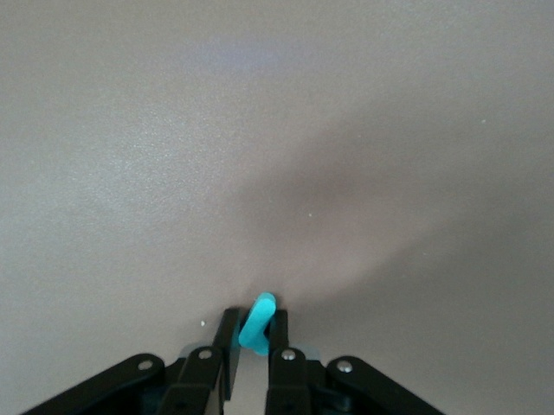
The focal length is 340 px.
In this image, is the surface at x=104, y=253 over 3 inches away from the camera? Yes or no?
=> Yes.
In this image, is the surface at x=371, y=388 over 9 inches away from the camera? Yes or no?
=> No.
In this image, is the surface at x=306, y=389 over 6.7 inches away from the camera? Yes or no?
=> No.
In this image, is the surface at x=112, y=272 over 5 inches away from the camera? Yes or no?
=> Yes.
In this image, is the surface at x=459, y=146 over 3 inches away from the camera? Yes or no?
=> Yes.
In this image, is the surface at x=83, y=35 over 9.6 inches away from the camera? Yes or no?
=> No.
